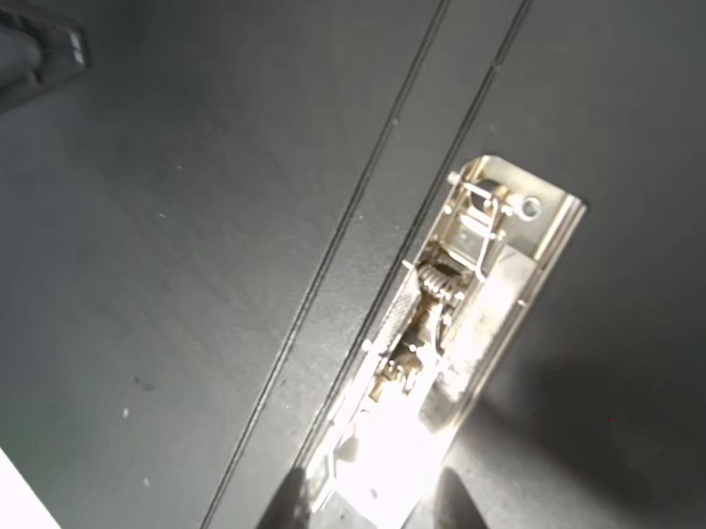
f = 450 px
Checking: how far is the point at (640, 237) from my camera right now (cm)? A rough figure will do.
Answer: Maybe 10 cm.
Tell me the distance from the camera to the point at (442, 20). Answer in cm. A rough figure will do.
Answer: Looks like 12 cm.
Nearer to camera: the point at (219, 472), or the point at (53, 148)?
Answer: It's the point at (219, 472).
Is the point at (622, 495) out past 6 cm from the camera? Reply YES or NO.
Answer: YES
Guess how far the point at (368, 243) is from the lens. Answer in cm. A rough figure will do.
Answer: About 13 cm from the camera.
